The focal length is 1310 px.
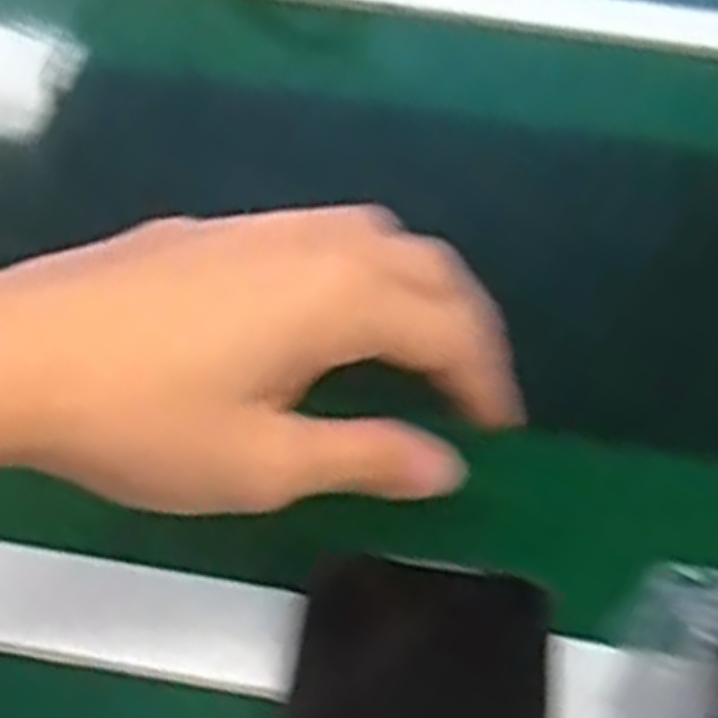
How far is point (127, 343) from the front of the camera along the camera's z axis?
1.011 feet

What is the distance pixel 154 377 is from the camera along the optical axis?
31.4 centimetres

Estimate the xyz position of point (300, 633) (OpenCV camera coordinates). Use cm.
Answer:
(-1.8, 8.3, 39.0)

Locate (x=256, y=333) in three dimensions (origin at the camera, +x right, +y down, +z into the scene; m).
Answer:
(-0.025, -0.006, 0.323)

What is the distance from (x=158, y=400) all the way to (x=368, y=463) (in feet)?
0.252

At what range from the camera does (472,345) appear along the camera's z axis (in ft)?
1.287

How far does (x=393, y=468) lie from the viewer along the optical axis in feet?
1.248

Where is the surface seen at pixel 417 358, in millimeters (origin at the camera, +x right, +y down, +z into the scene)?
(16, 0, 369)

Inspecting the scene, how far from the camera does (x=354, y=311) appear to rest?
1.140 ft

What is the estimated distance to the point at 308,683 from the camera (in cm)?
37.8

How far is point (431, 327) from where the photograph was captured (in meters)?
0.373

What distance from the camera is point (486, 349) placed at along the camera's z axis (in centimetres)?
40.4

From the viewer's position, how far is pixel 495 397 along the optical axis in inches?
15.52
